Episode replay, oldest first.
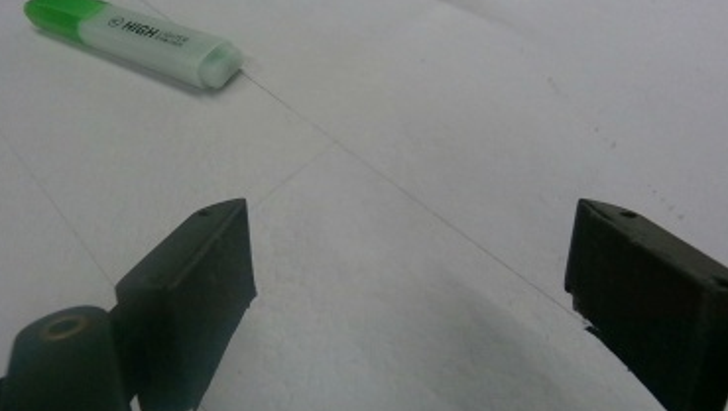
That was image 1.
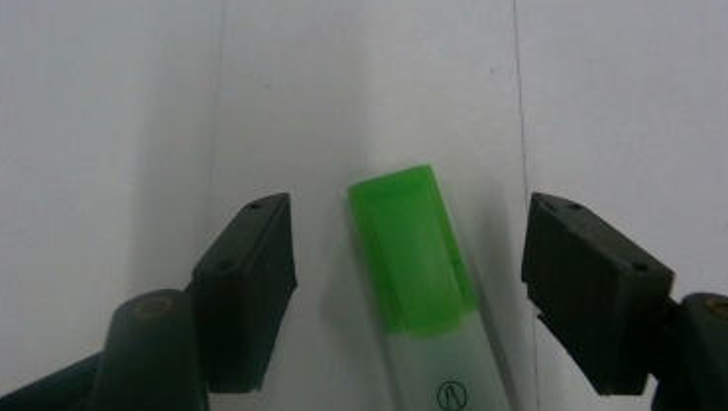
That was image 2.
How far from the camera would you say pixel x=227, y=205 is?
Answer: Its depth is about 12.1 cm.
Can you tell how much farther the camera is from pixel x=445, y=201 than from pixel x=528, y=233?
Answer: My estimate is 2.6 cm.
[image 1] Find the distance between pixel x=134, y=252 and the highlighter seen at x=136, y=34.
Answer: 10.6 cm or so.
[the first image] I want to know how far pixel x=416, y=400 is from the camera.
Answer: Depth: 11.8 cm.
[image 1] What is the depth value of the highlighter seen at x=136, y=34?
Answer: Maybe 19.1 cm.
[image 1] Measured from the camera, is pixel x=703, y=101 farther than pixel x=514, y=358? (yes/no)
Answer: yes
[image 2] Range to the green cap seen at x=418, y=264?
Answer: 10.1 cm or so.
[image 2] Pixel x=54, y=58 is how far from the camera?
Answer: Pixel x=54, y=58 sits about 13.0 cm away.
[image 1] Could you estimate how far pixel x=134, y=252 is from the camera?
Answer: Roughly 14.7 cm from the viewpoint.
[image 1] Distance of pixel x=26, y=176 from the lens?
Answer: Close to 16.7 cm.
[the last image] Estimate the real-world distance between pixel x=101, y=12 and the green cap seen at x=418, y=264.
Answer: I'd say 12.4 cm.
